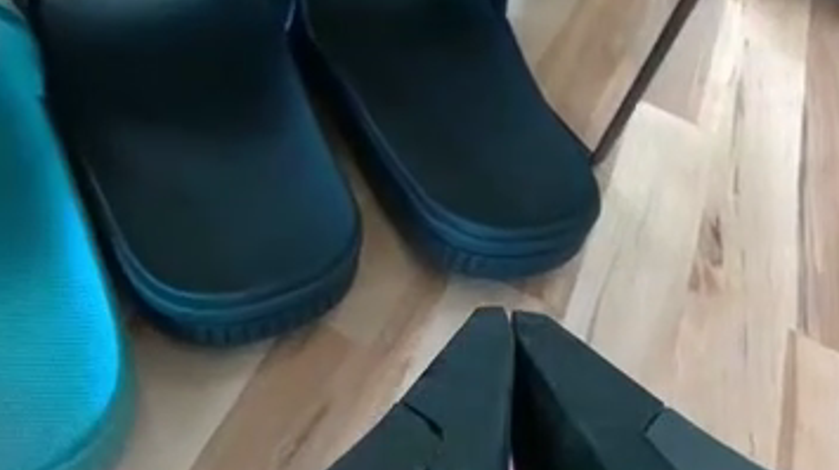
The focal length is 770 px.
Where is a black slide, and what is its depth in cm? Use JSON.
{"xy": [218, 194], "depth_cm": 24.0}
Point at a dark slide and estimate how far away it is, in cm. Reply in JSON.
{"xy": [471, 152], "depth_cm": 28.2}
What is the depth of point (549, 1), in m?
0.41
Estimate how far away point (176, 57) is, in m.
0.27
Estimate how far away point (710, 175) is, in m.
0.35
